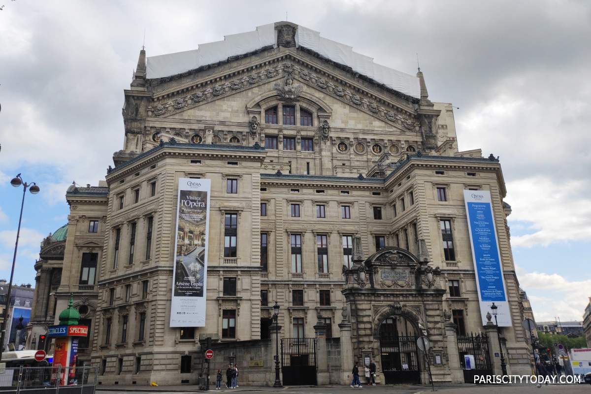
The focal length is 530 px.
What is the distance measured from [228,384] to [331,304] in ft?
66.2

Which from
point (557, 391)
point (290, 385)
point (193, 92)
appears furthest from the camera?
point (193, 92)

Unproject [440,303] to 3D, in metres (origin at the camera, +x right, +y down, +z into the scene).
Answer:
(11.29, 8.26, 41.31)

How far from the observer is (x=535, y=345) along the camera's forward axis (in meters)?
60.0

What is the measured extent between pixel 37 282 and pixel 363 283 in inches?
2145

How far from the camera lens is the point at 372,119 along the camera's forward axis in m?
71.1

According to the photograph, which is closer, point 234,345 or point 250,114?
point 234,345

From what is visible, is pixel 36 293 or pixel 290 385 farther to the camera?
pixel 36 293

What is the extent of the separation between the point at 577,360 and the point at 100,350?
46113 millimetres

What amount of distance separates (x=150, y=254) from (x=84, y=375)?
24.8 m

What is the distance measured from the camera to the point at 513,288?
177ft

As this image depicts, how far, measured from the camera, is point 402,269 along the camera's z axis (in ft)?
136

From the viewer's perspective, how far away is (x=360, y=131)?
69.9 meters

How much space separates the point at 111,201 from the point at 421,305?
35.0 m

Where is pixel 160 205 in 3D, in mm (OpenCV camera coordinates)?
(-12958, 826, 50875)

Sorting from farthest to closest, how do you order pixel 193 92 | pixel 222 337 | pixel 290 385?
pixel 193 92 > pixel 222 337 > pixel 290 385

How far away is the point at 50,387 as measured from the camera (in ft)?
78.6

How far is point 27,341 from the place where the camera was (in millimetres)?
69312

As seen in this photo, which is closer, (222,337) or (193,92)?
(222,337)

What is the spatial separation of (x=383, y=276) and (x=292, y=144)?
3089 centimetres

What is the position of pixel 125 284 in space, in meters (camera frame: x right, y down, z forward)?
(-16.60, 8.55, 51.94)

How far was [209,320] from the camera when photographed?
157ft

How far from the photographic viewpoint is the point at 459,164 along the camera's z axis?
56875mm
